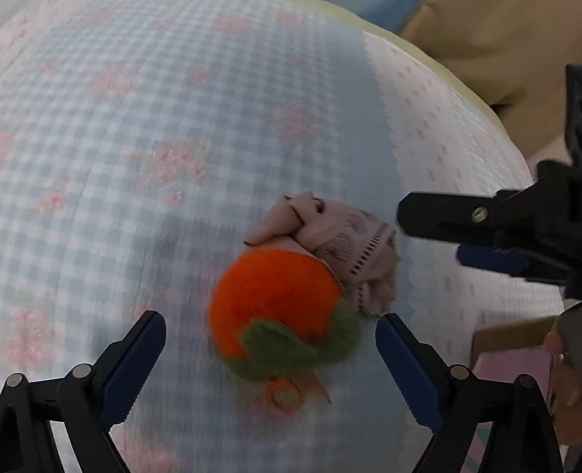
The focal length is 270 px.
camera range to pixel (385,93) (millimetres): 292
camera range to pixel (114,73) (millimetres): 154
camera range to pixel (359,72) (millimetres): 286
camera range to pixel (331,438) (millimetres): 130
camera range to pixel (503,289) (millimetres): 265
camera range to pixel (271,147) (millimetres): 184
